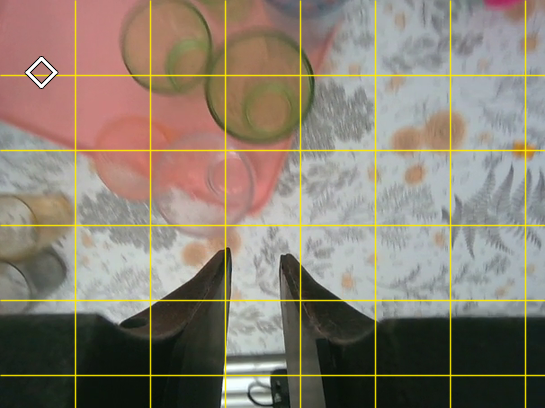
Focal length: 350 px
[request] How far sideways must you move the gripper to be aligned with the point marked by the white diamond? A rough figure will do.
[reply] left by 10 inches
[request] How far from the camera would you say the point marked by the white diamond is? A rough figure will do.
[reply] approximately 17 inches
